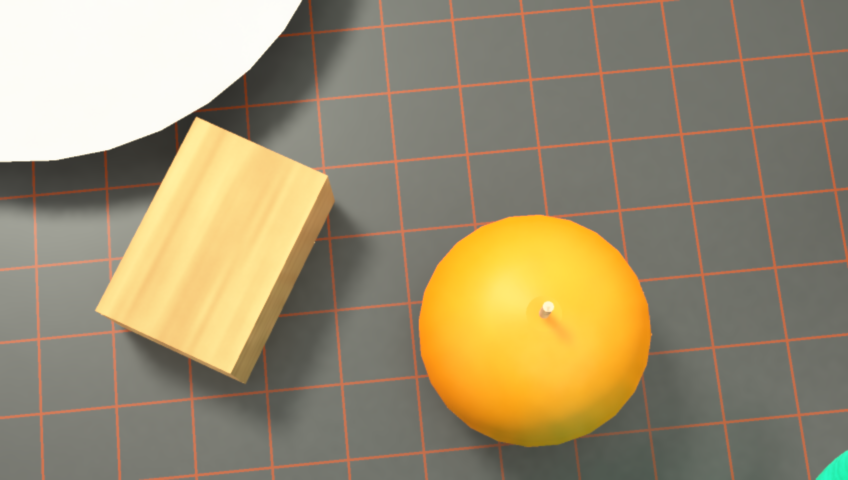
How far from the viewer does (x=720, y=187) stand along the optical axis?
1.166 feet

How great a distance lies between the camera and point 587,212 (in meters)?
0.354

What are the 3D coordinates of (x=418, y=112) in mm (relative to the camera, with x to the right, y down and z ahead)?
(-2, -38, 360)

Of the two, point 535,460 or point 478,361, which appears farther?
point 535,460

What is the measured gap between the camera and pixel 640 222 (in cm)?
35.3

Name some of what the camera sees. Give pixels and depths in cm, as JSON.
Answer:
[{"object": "block", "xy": [219, 250], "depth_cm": 32.3}]

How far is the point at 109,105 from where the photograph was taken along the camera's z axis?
1.130 feet

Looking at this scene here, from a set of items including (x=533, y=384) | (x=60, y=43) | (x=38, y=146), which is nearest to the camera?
(x=533, y=384)

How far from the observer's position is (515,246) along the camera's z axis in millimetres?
300

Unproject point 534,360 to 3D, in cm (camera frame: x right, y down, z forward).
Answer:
(2.6, 2.9, 29.0)

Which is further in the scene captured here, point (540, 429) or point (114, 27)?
point (114, 27)

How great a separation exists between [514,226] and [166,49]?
0.120m

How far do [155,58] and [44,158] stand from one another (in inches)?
1.73

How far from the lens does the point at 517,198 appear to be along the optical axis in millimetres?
355

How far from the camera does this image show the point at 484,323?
0.963 feet

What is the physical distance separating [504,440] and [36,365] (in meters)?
0.135

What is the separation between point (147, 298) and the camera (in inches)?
12.60

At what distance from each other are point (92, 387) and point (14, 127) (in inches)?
2.99
